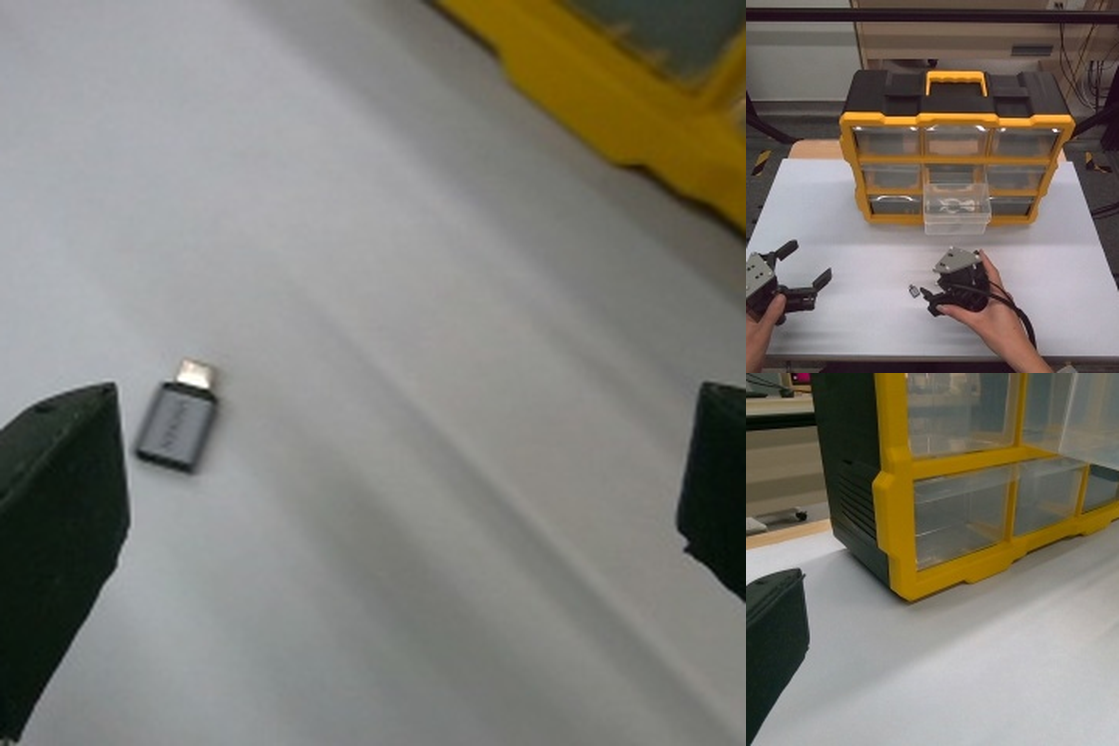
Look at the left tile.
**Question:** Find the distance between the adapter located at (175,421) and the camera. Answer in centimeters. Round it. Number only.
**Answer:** 15

